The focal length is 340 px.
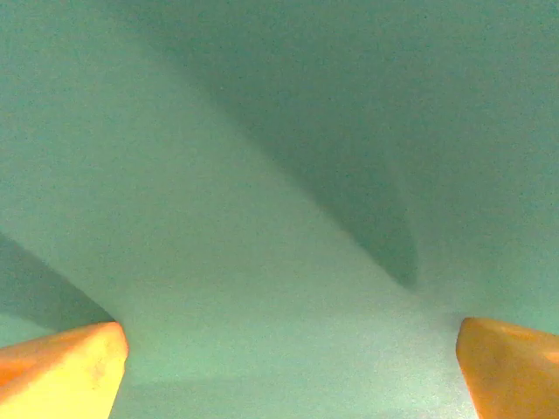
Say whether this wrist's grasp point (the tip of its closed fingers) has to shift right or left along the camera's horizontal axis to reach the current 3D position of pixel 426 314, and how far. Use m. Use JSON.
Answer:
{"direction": "right", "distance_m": 0.039}

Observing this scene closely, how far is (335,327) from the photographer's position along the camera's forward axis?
96 mm

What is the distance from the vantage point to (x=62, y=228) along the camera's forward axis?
0.08 m

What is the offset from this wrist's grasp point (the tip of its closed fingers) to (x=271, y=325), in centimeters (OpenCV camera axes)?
(-0.5, -0.3, 0.2)

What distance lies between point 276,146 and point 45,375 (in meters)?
0.07

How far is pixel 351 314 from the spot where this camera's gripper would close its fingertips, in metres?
0.02

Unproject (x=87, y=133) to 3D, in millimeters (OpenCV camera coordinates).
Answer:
(-42, -16, 74)

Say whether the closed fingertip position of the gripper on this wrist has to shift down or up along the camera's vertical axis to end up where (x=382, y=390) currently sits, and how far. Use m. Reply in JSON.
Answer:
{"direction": "down", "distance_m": 0.022}

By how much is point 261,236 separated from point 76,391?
0.173ft

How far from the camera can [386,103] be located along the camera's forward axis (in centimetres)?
7.4

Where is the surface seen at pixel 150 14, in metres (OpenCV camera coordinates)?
(-0.026, -0.038, 0.066)

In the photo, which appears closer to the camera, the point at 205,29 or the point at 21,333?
the point at 205,29

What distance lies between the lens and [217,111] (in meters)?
0.07

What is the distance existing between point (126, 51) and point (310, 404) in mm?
109

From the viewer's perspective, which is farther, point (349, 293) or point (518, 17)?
point (349, 293)

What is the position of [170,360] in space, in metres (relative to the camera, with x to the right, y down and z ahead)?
(-0.033, 0.043, 0.098)

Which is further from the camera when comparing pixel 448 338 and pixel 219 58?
pixel 448 338

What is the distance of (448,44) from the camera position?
70mm

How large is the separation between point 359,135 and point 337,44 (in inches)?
0.76

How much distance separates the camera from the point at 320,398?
0.349 feet

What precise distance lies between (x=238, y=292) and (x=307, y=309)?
1.9 cm

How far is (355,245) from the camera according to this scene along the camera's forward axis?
87 millimetres

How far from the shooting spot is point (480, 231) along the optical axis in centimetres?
8.7

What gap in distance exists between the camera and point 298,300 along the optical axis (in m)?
0.09
